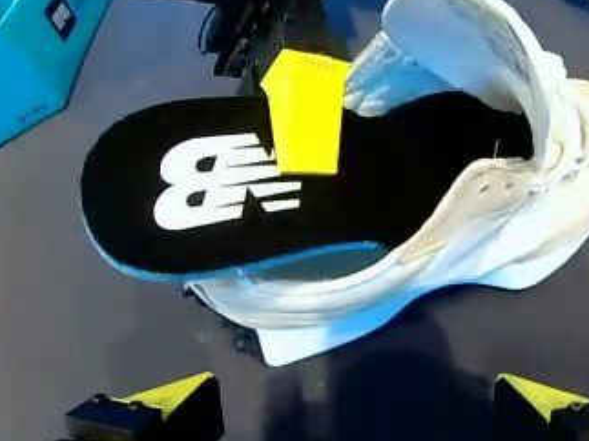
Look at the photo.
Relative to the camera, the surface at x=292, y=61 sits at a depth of 12 centimeters.
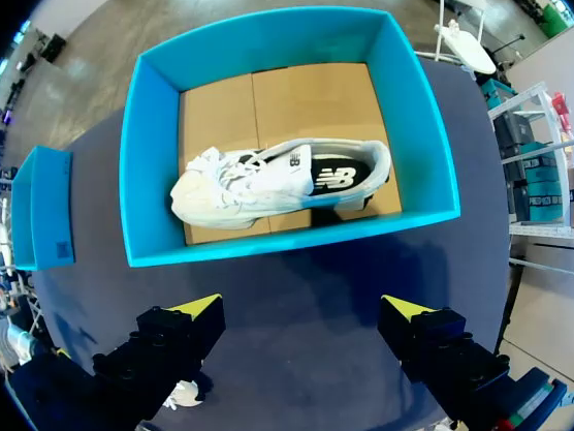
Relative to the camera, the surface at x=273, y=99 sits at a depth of 33 centimeters.
